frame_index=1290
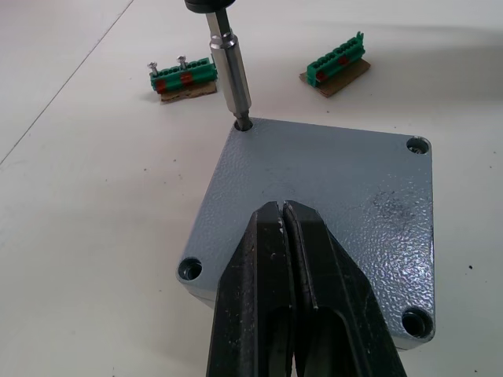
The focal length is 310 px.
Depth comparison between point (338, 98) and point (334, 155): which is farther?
point (338, 98)

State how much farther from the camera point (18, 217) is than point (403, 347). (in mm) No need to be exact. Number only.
108

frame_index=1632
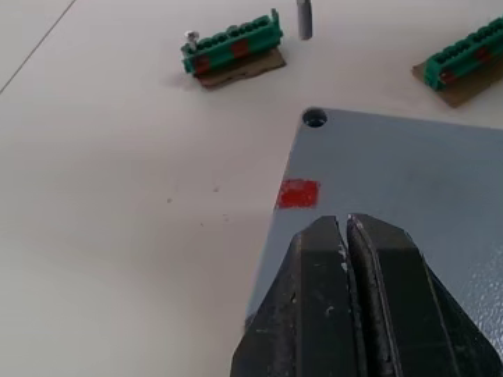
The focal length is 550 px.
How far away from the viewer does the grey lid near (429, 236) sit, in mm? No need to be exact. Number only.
142

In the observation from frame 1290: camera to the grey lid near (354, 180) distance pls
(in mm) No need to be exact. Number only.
111

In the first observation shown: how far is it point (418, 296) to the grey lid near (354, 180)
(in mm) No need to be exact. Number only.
42

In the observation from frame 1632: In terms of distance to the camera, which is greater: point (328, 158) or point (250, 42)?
point (250, 42)

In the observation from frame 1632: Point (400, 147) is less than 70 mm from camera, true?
No.

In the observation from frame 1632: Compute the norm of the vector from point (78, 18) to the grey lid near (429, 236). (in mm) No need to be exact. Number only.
253

